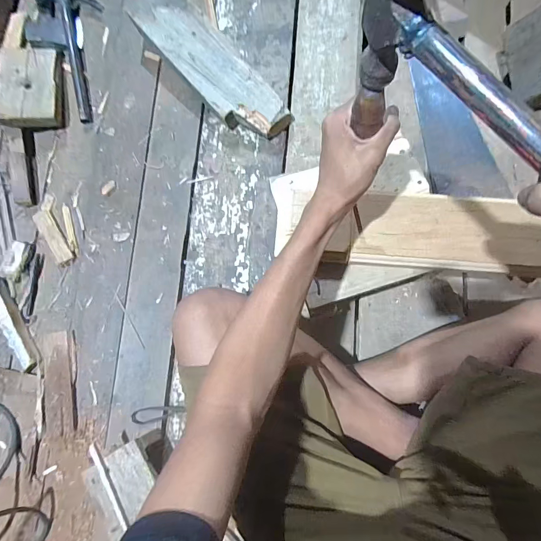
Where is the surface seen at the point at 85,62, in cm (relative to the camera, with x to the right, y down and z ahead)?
(-38.9, -44.3, 78.4)

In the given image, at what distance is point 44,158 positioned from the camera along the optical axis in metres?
0.77

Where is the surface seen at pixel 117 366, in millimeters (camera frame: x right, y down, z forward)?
(-283, 183, 655)

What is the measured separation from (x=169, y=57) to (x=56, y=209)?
379 mm

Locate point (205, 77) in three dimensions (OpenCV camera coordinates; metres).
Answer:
(-0.119, -0.366, 0.674)

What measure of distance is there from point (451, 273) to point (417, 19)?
0.47 metres

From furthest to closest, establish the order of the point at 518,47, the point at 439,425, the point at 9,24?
the point at 9,24 → the point at 518,47 → the point at 439,425

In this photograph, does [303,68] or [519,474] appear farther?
[303,68]

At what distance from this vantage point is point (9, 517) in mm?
636

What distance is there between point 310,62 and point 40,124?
565 millimetres

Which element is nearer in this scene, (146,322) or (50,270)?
(146,322)

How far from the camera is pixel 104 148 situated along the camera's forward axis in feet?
2.45

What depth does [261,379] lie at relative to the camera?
1.048 feet

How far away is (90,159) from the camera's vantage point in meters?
0.75

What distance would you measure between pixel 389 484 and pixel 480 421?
0.470 feet

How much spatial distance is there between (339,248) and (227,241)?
27.0 cm

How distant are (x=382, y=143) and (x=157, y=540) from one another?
36.1cm

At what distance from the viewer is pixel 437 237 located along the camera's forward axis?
0.44 metres

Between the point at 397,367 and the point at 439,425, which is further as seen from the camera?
the point at 397,367

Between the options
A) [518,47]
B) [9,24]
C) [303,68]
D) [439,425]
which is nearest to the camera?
[439,425]

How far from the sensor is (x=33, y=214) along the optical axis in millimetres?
742

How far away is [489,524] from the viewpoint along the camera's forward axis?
351 millimetres

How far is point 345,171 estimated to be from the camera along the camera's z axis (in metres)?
0.34
